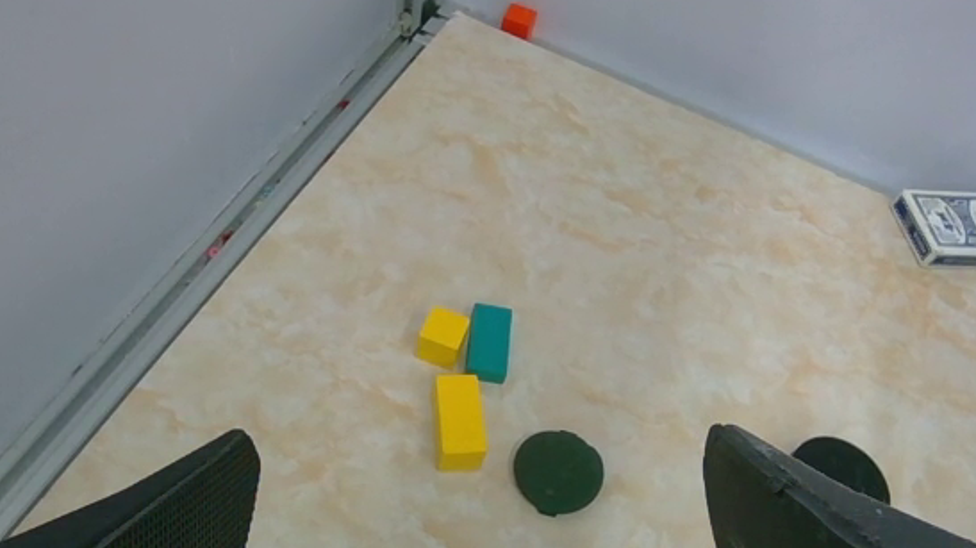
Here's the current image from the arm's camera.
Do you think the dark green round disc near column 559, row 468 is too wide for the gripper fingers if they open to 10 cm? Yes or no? no
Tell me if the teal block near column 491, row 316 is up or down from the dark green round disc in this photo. up
